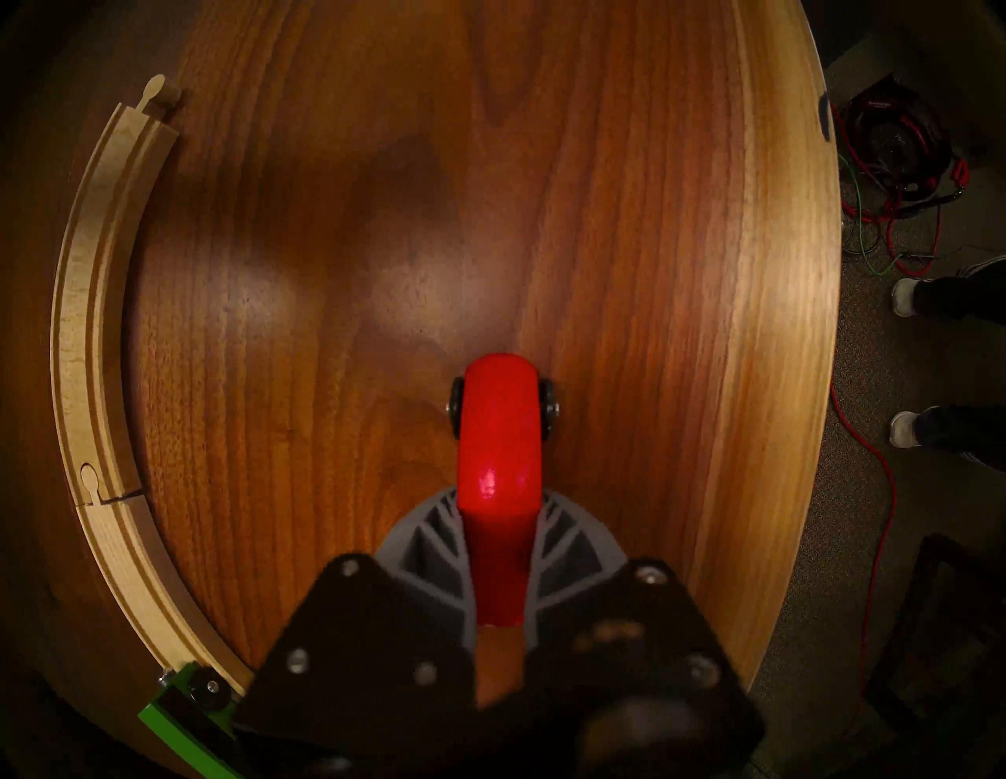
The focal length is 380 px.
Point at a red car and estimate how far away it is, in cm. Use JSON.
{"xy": [499, 435], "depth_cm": 10.1}
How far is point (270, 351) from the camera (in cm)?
12.5
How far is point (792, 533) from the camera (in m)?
0.13
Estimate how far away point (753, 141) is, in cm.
11.6
